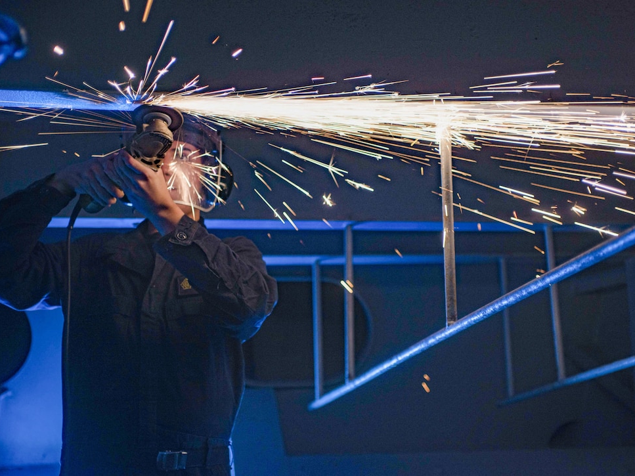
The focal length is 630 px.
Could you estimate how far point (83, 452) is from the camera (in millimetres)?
1900

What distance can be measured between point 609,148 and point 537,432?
1994 millimetres

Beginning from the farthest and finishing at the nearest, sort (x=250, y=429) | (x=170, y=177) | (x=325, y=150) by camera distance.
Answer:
(x=250, y=429) > (x=325, y=150) > (x=170, y=177)

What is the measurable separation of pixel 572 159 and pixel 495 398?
68.3 inches

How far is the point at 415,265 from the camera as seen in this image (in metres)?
3.92

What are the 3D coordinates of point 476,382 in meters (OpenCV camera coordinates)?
(0.99, 0.90, 3.93)

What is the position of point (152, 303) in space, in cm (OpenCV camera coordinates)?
(-55, 22, 209)

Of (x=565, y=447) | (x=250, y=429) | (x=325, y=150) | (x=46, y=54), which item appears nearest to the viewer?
(x=46, y=54)

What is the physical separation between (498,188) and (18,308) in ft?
6.82

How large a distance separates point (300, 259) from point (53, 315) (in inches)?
54.5

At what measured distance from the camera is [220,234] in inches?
129

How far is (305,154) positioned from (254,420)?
1553mm

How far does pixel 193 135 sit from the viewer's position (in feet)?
6.93

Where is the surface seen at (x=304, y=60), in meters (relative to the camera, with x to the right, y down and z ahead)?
(-0.04, -0.54, 1.90)

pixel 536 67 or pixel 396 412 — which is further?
pixel 396 412

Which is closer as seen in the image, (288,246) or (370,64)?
(370,64)

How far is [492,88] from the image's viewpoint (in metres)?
2.03

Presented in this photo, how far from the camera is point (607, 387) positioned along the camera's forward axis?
13.5 feet

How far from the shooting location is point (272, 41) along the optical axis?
1869mm

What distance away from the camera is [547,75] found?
2.01 meters

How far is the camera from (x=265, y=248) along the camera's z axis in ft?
10.9

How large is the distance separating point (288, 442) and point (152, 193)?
2.26m
